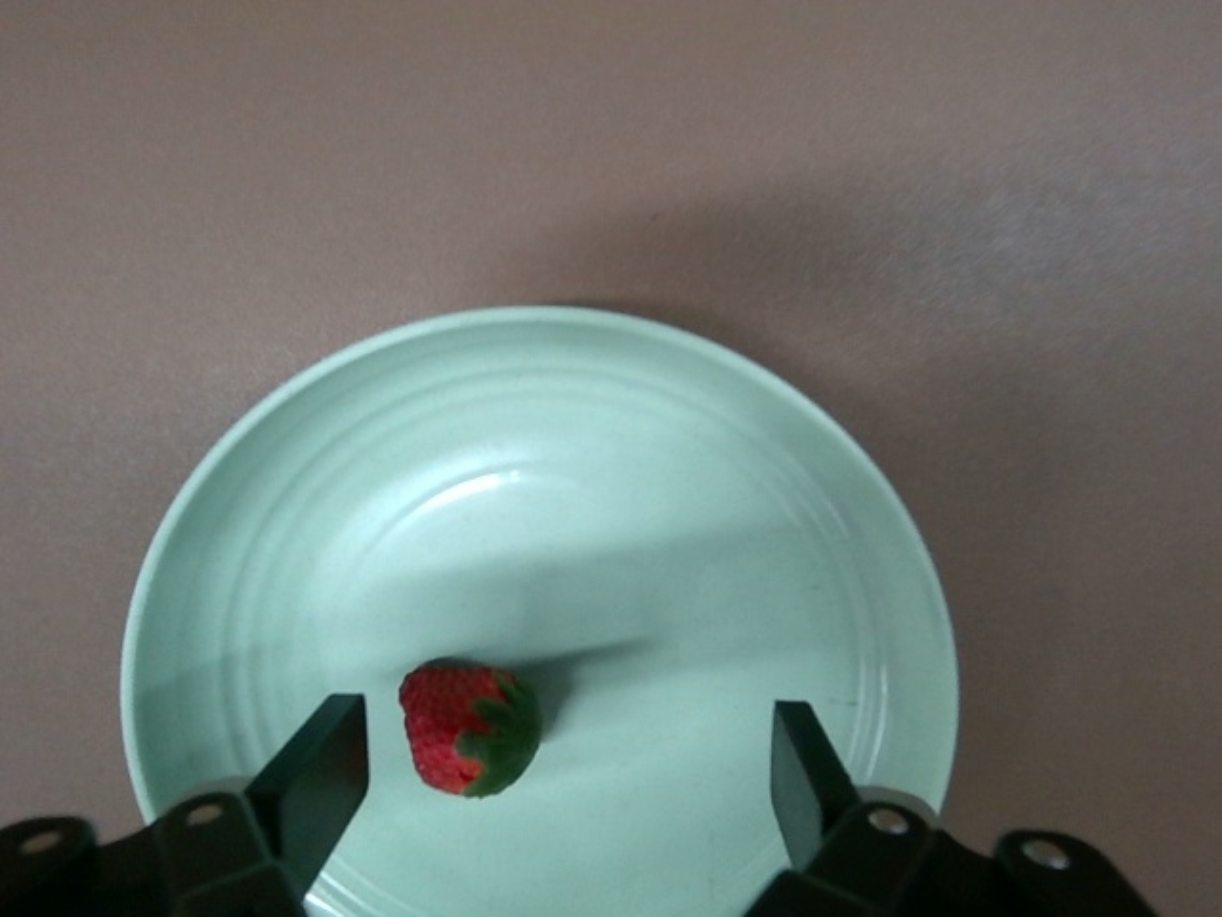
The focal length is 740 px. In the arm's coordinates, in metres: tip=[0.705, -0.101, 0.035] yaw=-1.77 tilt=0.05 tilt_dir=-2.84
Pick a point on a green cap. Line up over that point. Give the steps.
Green cap: at (506, 738)
Where the gripper would land: (575, 685)
Gap right in the image ≈ -0.016 m
Gap up in the image ≈ -0.002 m
Image right, in the arm's axes = (cos(yaw), sin(yaw)) = (cos(-1.77), sin(-1.77)) = (-0.198, -0.980)
Image up, in the arm's axes = (-sin(yaw), cos(yaw)) = (0.980, -0.198)
Move = gap right * image right + gap up * image up = -0.016 * (-0.198, -0.980) + (-0.002) * (0.980, -0.198) = (0.001, 0.016) m
New position = tip + move = (0.705, -0.101) + (0.001, 0.016) = (0.706, -0.085) m
Length of the move = sqrt(0.001^2 + 0.016^2) = 0.016 m
Lined up to begin with (within 0.02 m)? 0.016 < 0.02, so yes
